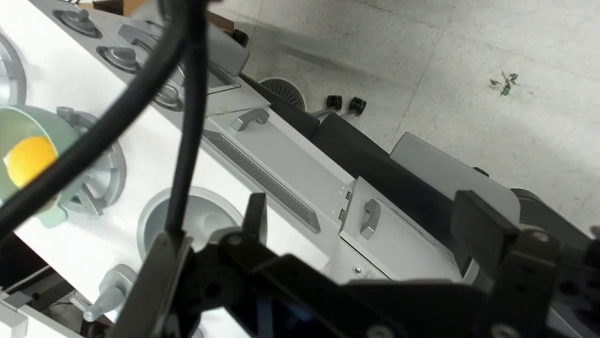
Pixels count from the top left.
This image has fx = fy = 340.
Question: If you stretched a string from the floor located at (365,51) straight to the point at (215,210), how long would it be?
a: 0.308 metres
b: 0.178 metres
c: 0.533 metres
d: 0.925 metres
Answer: d

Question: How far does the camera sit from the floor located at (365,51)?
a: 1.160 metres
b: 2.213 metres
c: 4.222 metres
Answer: a

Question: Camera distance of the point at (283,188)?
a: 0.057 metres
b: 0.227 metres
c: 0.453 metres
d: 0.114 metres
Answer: c

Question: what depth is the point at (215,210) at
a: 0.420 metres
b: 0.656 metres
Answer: a

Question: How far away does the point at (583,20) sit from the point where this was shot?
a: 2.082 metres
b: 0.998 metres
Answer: b

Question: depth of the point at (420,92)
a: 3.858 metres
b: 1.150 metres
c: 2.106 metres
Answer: b

